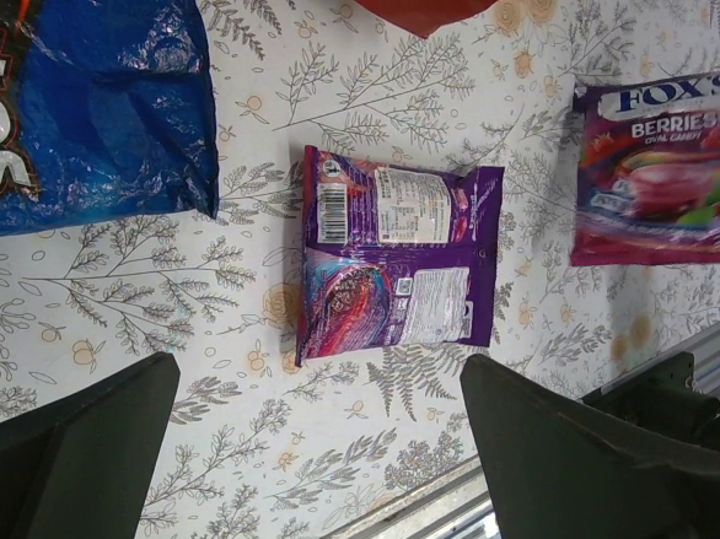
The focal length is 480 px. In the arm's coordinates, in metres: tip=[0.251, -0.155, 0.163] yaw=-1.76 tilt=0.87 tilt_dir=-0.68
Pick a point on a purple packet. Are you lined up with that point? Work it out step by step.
Purple packet: at (398, 240)
Where the gripper would land if lowered straight down: (193, 301)
Error right in the picture ≈ 0.122 m
Error up in the picture ≈ 0.037 m
Picture right, in the arm's axes = (cos(yaw), sin(yaw)) = (cos(-1.76), sin(-1.76)) = (-0.188, -0.982)
Picture up, in the arm's axes = (-sin(yaw), cos(yaw)) = (0.982, -0.188)
Move = error right × picture right + error up × picture up = 0.122 × (-0.188, -0.982) + 0.037 × (0.982, -0.188) = (0.013, -0.127) m
Target = tip + move = (0.251, -0.155) + (0.013, -0.127) = (0.264, -0.282) m
Length of the move = √(0.013² + (-0.127)²) = 0.128 m
Lined up (within 0.02 m)? 0.128 ≥ 0.02, so no
